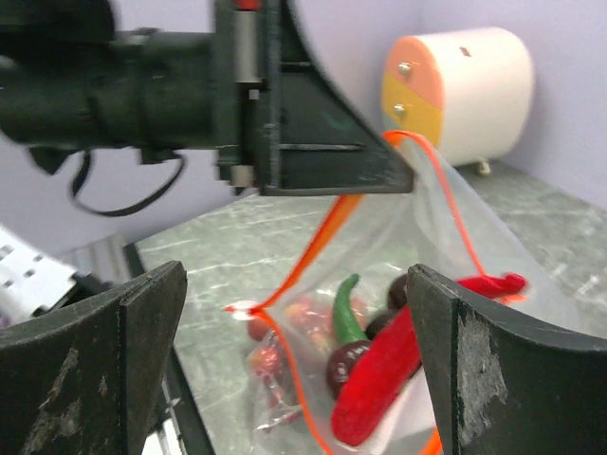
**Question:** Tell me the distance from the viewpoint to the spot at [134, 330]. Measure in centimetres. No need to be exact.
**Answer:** Maybe 10 cm.

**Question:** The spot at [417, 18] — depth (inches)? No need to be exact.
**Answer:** I'd say 31 in.

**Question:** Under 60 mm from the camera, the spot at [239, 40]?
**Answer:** No

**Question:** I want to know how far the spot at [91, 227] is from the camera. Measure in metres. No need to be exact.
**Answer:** Estimated at 0.65 m.

